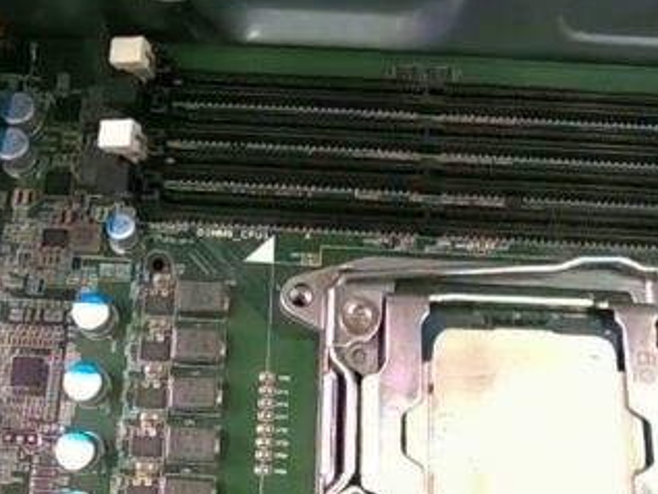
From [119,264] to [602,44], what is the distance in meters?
0.126

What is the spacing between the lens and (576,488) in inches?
6.71

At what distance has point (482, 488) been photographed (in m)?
0.169

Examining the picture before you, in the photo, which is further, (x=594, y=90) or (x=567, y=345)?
(x=594, y=90)

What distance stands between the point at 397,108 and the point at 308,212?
3.4 centimetres

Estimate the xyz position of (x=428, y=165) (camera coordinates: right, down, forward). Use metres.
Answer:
(0.023, -0.019, 0.195)

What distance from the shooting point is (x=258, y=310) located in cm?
18.3

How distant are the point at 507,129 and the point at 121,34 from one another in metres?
0.096

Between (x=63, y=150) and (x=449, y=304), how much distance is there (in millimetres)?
96

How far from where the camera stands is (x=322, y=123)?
0.196 m

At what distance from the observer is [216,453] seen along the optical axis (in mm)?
170

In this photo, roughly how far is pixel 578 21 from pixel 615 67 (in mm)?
19

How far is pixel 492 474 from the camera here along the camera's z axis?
0.558 feet

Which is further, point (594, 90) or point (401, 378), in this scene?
point (594, 90)

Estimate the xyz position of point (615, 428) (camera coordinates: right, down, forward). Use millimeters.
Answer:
(58, 37, 175)

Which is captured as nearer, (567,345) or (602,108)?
(567,345)

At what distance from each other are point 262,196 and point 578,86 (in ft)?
0.267

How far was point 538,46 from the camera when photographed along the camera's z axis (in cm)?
20.6

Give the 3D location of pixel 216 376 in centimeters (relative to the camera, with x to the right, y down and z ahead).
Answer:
(-2.4, 2.8, 17.7)

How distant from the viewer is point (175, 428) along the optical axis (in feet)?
0.552

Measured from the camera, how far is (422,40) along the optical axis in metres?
0.205
